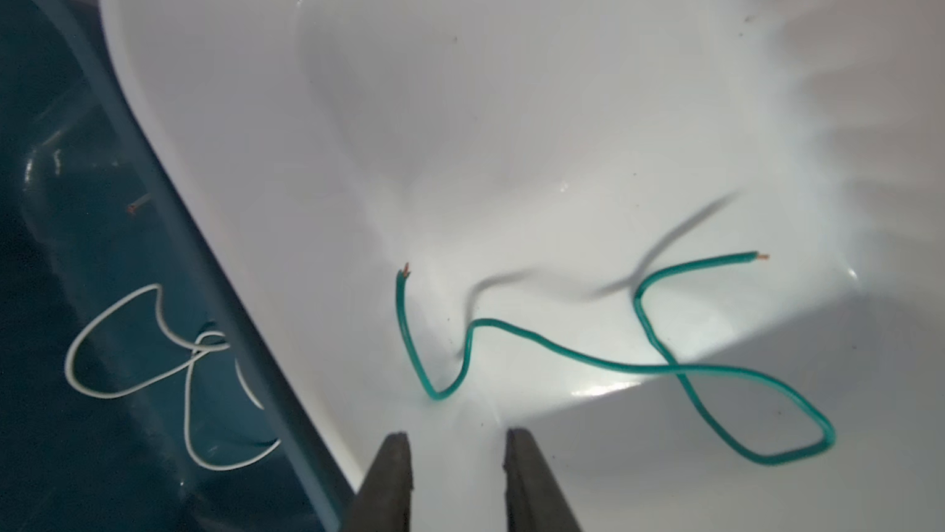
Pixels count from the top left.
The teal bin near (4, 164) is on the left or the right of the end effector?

The answer is left.

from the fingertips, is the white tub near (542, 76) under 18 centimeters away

yep

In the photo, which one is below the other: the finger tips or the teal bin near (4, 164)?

In the photo, the finger tips are below the teal bin near (4, 164).

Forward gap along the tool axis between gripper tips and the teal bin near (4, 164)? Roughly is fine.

5 inches more.

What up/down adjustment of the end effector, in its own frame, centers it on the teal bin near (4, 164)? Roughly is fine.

Move 1 inch up.

